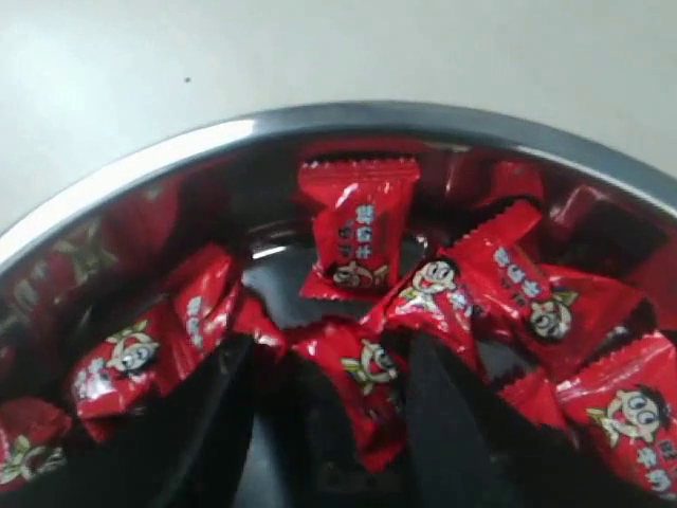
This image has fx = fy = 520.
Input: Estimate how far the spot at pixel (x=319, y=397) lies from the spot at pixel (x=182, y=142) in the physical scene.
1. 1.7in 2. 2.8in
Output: 2. 2.8in
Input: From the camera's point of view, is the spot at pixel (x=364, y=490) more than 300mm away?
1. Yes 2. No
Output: 2. No
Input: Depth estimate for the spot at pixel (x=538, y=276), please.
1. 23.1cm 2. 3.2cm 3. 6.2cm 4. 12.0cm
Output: 4. 12.0cm
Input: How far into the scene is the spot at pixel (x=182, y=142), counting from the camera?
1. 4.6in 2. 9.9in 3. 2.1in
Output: 1. 4.6in
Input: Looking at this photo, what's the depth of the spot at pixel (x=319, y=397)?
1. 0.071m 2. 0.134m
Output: 2. 0.134m
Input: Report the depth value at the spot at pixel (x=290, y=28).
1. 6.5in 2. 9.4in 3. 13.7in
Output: 1. 6.5in
